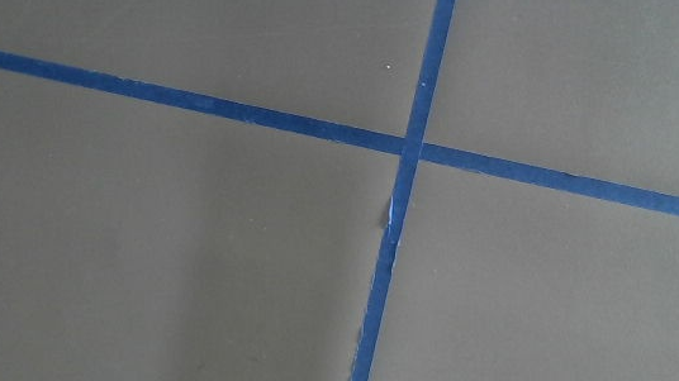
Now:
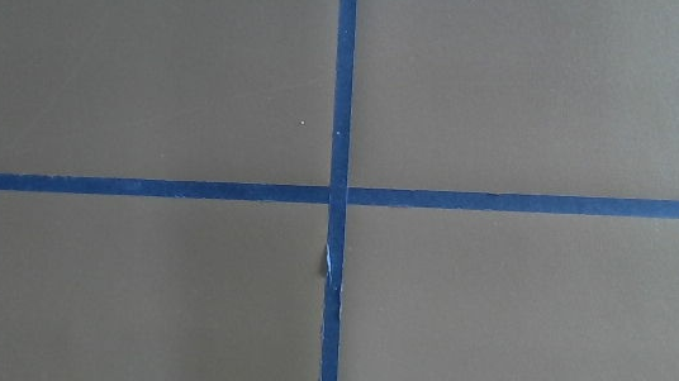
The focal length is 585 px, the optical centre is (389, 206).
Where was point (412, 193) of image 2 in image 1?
[488, 159]
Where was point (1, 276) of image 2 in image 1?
[59, 171]
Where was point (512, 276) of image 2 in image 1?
[573, 261]
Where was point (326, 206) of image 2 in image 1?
[397, 158]
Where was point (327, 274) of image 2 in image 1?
[386, 226]
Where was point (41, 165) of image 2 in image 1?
[112, 64]
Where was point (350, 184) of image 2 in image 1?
[426, 139]
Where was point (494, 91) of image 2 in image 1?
[593, 68]
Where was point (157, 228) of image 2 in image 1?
[222, 150]
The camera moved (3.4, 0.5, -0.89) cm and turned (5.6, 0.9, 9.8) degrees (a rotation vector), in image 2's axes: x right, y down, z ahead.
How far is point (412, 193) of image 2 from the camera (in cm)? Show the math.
In image 1: (488, 159)
Lens distortion: small
With the camera's turn undone = (488, 159) rotated by (-5.6, -0.9, -9.8) degrees = (474, 201)
Parallax in x = 474 - 412 = 62 px
Pixels from centre = 474 - 389 = 85 px
Depth = (focal length * move right - pixels from centre * move ahead) / parallax = (585 * 3.4 - 85 * (-0.89)) / 62 = (1989 - (-75.65)) / 62 = 2064.65 / 62 = 33.3 cm
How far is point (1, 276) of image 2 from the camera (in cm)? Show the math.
In image 1: (59, 171)
Lens distortion: small
With the camera's turn undone = (59, 171) rotated by (-5.6, -0.9, -9.8) degrees = (49, 286)
Parallax in x = 49 - 1 = 48 px
Pixels from centre = 49 - 389 = -340 px
Depth = (focal length * move right - pixels from centre * move ahead) / parallax = (585 * 3.4 - (-340) * (-0.89)) / 48 = (1989 - 302.6) / 48 = 1686.4 / 48 = 35.1 cm
